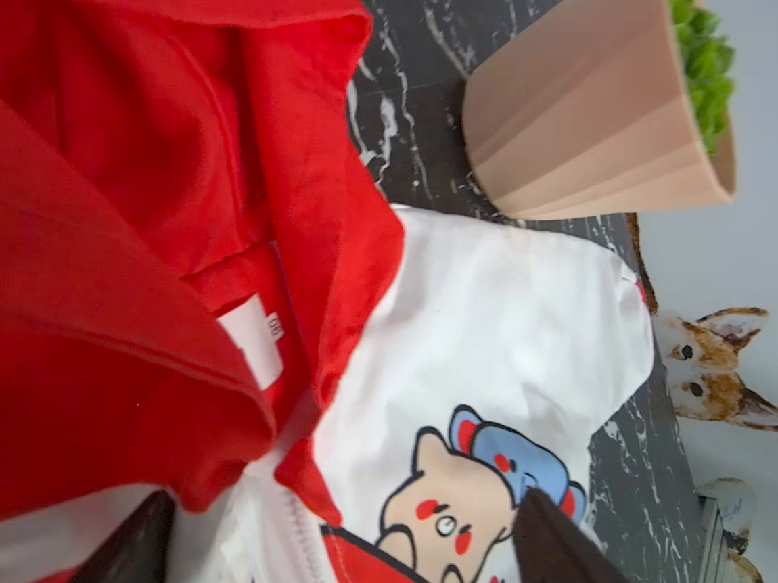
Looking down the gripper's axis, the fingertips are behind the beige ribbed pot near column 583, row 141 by 17.1 cm.
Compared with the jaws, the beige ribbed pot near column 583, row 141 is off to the right.
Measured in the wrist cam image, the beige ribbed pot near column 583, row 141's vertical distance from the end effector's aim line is 3.3 cm up.
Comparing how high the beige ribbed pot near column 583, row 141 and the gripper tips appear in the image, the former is higher.
